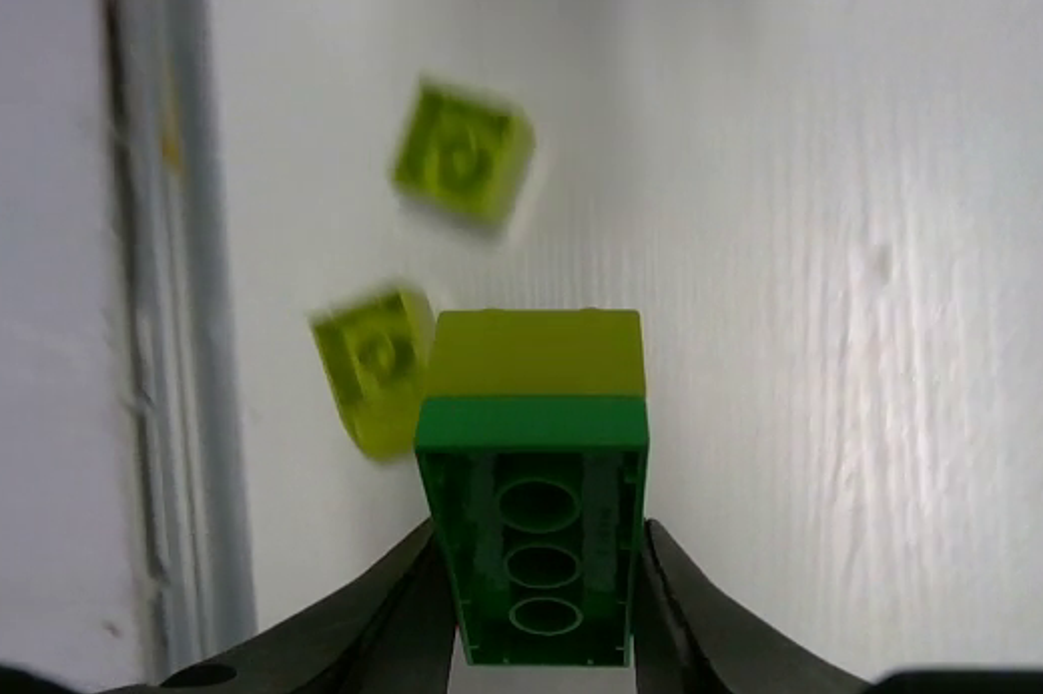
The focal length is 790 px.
Query: Sweeping your gaze up the frame from its lower edge, which would you notice first, the green brick at <466, 147> or the lime brick at <372, 341>? Format: JSON
Result: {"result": "the lime brick"}
Query: Sliding a ruler held flat across the picture from its bottom edge upward, which of the green brick at <466, 147> or the lime brick at <372, 341> does the ruler reach first? Format: JSON
Result: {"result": "the lime brick"}
